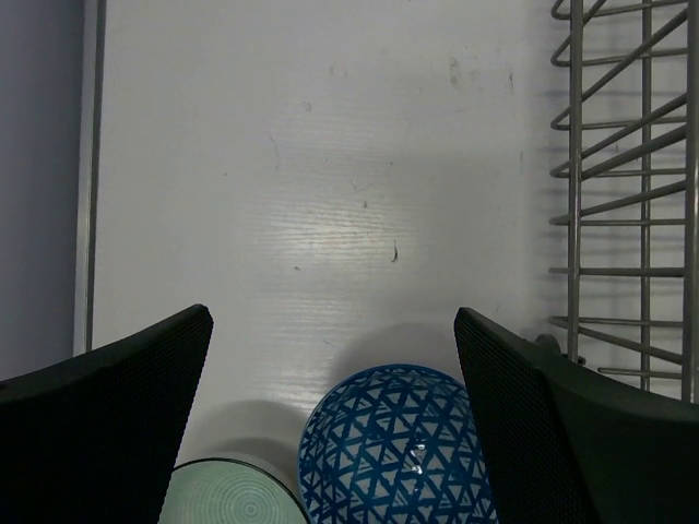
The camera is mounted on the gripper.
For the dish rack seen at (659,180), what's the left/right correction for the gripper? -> Right 21.1 cm
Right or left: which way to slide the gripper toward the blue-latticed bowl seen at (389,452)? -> Right
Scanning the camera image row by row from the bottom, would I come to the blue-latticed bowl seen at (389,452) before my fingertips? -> Yes
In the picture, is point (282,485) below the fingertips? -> Yes
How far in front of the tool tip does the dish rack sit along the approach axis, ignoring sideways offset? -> 14.4 cm
